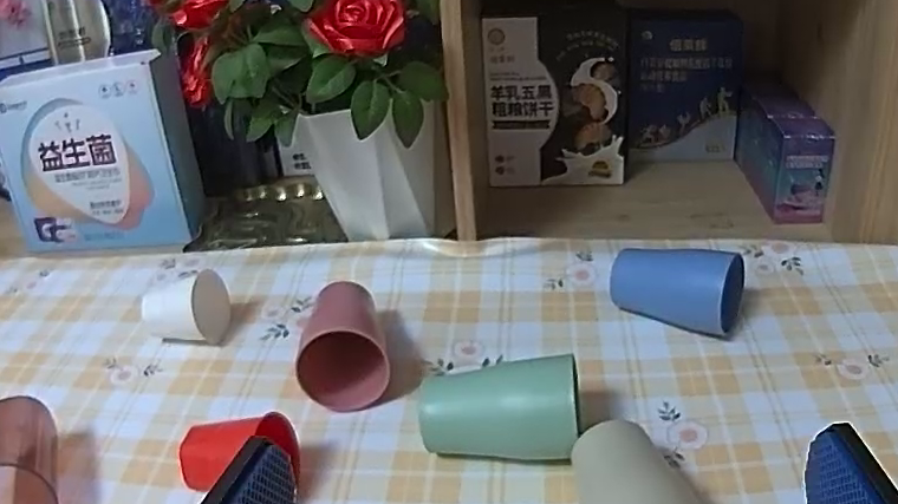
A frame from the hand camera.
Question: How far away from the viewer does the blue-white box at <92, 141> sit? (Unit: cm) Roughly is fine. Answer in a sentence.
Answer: The camera sees the blue-white box at <92, 141> at a depth of 75 centimetres.

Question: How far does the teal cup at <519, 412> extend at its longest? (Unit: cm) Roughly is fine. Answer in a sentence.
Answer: The actual length of the teal cup at <519, 412> is close to 11 centimetres.

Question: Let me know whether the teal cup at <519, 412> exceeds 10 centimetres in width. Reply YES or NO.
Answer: NO

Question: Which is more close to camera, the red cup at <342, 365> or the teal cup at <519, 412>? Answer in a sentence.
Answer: In the comparison between the red cup at <342, 365> and the teal cup at <519, 412>, the closer to the camera is the teal cup.

